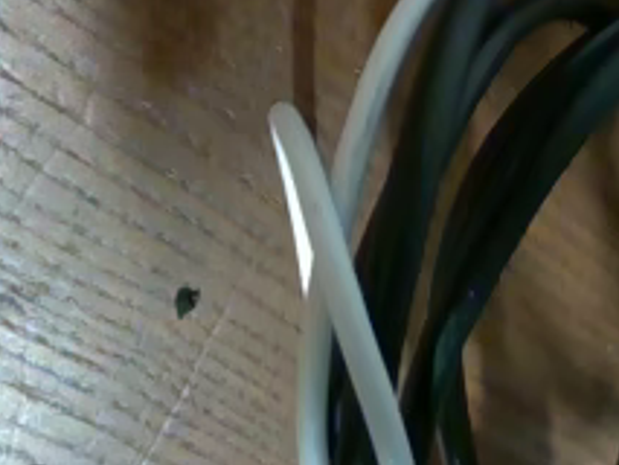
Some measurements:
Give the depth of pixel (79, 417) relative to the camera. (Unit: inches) ~5.8 in
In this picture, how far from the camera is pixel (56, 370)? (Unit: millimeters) ~144 mm
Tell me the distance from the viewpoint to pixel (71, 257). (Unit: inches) ~5.4 in
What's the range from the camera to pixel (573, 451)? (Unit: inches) ~6.6 in
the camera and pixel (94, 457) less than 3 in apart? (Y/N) N
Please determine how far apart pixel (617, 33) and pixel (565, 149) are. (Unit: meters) ~0.017 m
